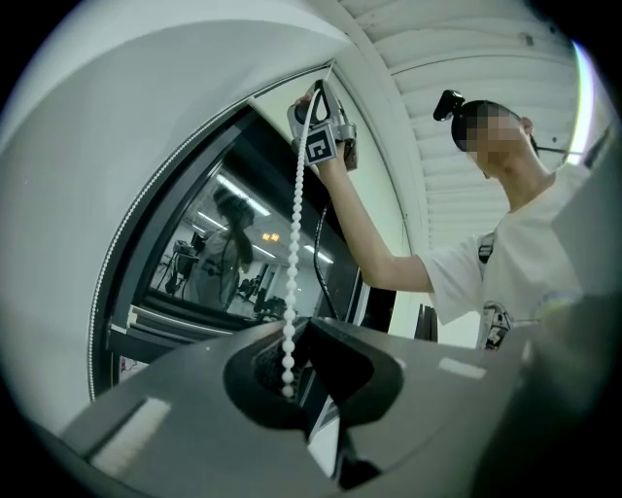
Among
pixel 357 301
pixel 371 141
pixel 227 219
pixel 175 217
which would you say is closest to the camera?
pixel 175 217

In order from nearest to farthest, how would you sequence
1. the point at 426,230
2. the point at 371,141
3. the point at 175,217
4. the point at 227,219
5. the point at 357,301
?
the point at 175,217
the point at 227,219
the point at 357,301
the point at 371,141
the point at 426,230

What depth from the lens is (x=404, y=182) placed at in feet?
4.163

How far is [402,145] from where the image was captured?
99.7 centimetres

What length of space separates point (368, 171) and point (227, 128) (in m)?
0.818

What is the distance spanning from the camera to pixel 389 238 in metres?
1.043

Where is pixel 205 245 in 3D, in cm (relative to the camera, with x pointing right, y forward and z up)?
(-21.9, 26.9, 0.1)

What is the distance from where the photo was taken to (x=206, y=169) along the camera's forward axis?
24.6cm

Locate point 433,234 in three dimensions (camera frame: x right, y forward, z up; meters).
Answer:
(2.021, 1.969, 0.186)

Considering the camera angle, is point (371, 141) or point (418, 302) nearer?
point (371, 141)

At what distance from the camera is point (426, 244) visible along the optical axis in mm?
2088

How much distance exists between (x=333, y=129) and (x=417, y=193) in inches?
64.88

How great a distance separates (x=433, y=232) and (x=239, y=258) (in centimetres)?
271.2

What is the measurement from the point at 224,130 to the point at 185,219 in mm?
212

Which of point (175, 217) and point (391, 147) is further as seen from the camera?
point (391, 147)

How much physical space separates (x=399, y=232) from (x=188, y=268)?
1.675 meters

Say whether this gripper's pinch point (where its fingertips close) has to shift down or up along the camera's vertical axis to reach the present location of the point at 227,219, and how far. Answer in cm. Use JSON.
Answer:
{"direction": "up", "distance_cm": 11.5}

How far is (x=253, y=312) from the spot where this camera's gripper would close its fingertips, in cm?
29.8

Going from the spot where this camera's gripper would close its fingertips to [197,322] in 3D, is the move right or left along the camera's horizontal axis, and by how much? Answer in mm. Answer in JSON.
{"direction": "left", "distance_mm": 238}

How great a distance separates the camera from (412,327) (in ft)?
6.647

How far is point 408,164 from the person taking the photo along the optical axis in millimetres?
1125

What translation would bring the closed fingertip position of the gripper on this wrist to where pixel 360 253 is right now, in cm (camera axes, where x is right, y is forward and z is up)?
(9.9, 19.3, 3.8)

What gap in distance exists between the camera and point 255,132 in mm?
329

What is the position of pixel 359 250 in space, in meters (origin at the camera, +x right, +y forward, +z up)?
(0.104, 0.301, -0.009)

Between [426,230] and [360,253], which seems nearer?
[360,253]

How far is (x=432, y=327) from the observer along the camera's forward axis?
190.4 centimetres

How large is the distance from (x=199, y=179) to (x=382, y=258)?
1.355ft
